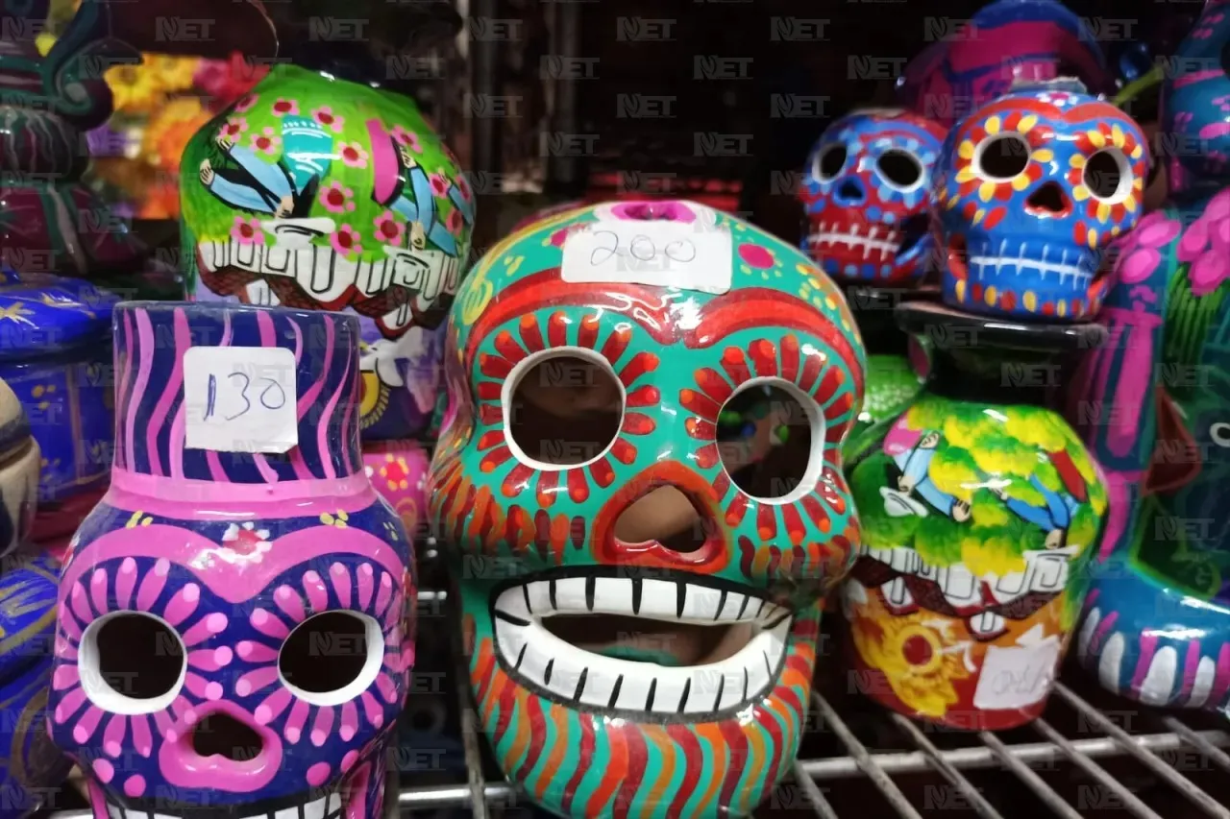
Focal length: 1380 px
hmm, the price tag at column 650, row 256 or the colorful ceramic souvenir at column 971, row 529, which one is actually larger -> the colorful ceramic souvenir
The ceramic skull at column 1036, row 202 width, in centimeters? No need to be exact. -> 8 cm
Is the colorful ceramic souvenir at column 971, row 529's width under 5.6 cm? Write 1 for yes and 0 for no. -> 0
